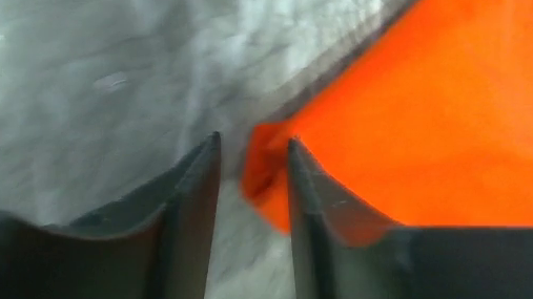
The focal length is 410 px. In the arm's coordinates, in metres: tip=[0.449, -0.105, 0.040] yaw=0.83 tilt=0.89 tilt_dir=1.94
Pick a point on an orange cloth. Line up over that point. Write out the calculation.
Orange cloth: pixel (468, 121)
Going straight down, the gripper lands at: (230, 136)
Error right in the image ≈ 0.127 m
Error up in the image ≈ -0.001 m
Image right, in the arm's axes = (cos(yaw), sin(yaw)) = (cos(0.83), sin(0.83)) = (0.675, 0.738)
Image up, in the arm's axes = (-sin(yaw), cos(yaw)) = (-0.738, 0.675)
Move = error right × image right + error up × image up = 0.127 × (0.675, 0.738) + (-0.001) × (-0.738, 0.675) = (0.086, 0.093) m
Target = tip + move = (0.449, -0.105) + (0.086, 0.093) = (0.535, -0.012) m
Distance to move = √(0.086² + 0.093²) = 0.127 m
Lined up before the move (within 0.02 m)? 0.127 ≥ 0.02, so no
